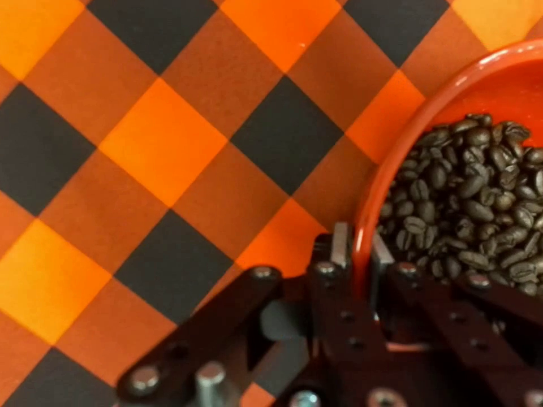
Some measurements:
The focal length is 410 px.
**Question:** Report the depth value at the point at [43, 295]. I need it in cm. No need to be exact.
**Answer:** 18 centimetres

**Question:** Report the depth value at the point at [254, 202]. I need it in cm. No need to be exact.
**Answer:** 19 centimetres

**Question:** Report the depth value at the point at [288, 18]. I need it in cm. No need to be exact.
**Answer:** 18 centimetres

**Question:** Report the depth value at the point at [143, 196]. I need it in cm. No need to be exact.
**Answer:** 18 centimetres

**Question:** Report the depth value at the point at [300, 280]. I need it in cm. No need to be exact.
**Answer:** 13 centimetres

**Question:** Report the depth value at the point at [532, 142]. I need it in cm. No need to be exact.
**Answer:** 20 centimetres

